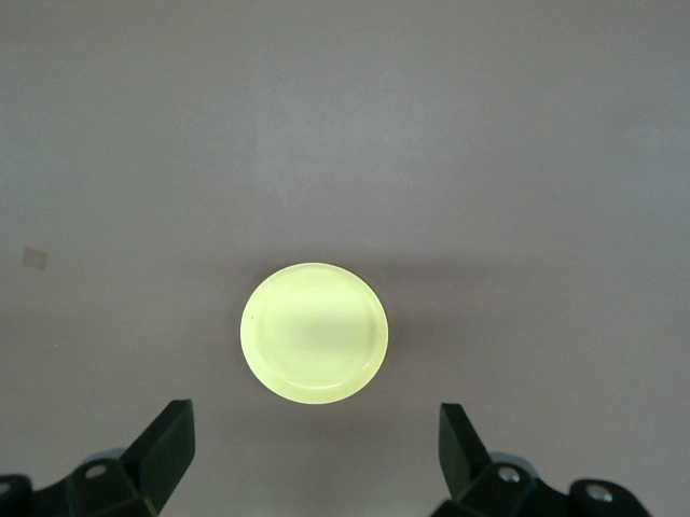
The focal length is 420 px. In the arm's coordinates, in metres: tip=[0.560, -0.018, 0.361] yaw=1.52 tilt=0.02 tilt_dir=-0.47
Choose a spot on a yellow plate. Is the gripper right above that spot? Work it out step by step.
Yellow plate: at (315, 327)
Spot straight below the gripper: (338, 270)
Gap right in the image ≈ -0.031 m
Gap up in the image ≈ -0.076 m
Image right, in the arm's axes = (cos(yaw), sin(yaw)) = (cos(1.52), sin(1.52)) = (0.051, 0.999)
Image up, in the arm's axes = (-sin(yaw), cos(yaw)) = (-0.999, 0.051)
Move = gap right · image right + gap up · image up = -0.031 · (0.051, 0.999) + (-0.076) · (-0.999, 0.051) = (0.074, -0.035) m
Goal = tip + move = (0.560, -0.018) + (0.074, -0.035) = (0.634, -0.053) m
Length of the move = √(0.074² + (-0.035)²) = 0.082 m
Lined up (within 0.02 m)? 0.082 ≥ 0.02, so no
